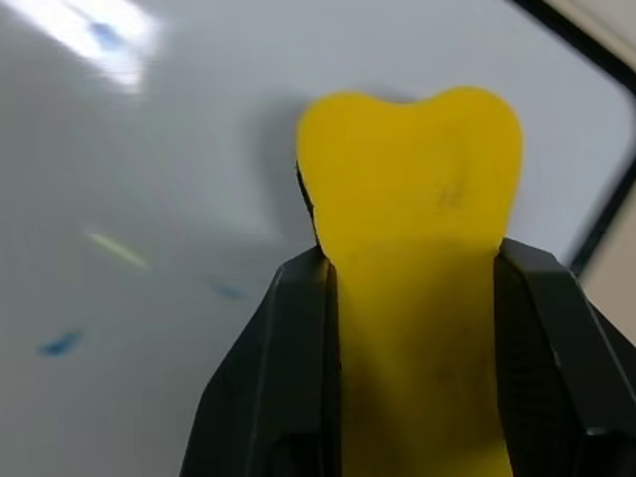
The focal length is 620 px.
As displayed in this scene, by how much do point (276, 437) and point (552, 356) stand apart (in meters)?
0.031

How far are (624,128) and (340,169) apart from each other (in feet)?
0.203

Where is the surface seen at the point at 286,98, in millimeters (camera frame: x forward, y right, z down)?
(108, -6, -25)

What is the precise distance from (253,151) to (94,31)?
0.109 ft

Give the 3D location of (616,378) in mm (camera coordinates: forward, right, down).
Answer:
(65, 32, 15)

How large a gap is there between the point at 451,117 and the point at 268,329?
0.045 meters

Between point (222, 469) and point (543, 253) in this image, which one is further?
point (543, 253)

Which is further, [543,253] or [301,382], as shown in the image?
[543,253]

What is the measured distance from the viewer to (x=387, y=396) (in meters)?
0.090

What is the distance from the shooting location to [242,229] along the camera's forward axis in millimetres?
108

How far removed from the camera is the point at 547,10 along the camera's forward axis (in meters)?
0.113

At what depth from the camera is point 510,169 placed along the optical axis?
0.313 ft

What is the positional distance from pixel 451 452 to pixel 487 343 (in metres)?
0.017

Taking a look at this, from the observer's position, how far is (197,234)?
10.7cm

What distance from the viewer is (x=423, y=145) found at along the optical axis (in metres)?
0.094

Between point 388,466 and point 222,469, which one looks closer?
point 222,469

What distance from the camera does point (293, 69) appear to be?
108 mm

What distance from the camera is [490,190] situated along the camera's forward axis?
9.4 centimetres

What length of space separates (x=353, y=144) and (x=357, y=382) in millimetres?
35

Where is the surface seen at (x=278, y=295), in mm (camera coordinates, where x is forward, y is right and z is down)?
(80, -5, 7)

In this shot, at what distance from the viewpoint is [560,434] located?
0.066 m
